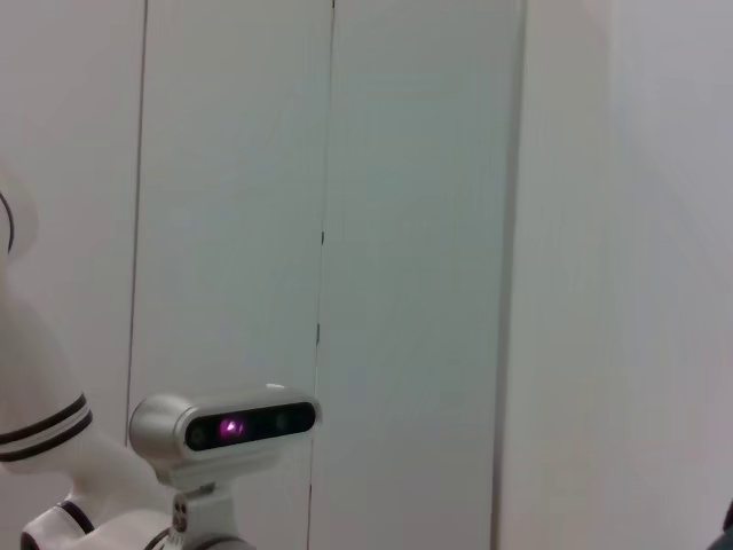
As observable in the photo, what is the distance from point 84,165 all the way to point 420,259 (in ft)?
2.204

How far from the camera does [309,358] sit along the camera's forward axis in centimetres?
138.2

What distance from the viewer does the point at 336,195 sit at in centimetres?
135.6

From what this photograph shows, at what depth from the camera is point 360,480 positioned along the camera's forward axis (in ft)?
4.631

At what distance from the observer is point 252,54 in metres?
1.336

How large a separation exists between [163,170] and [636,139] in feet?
2.867

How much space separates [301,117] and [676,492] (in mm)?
922

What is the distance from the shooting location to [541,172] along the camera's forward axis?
121.9 centimetres

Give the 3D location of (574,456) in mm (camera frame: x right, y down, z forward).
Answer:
(298, 268, 1040)

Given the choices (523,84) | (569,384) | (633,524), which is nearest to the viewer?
(633,524)

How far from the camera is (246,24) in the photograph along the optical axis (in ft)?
4.370

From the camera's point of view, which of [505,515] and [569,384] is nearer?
[569,384]

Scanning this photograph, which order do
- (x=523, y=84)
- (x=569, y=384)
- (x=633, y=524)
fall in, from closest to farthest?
(x=633, y=524) → (x=569, y=384) → (x=523, y=84)

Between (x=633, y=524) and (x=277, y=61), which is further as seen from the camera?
(x=277, y=61)

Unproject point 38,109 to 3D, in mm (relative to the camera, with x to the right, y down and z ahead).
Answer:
(-636, -318, 1326)

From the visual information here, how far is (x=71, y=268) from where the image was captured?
1.362 metres

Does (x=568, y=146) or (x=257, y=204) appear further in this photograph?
(x=257, y=204)

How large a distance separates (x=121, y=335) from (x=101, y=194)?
0.917 ft

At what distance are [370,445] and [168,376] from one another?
16.90 inches

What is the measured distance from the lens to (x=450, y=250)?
4.481 ft

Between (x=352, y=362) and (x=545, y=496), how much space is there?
0.443 meters

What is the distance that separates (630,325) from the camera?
2.874 ft

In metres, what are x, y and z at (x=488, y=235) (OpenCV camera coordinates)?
(0.225, -0.082, 1.364)
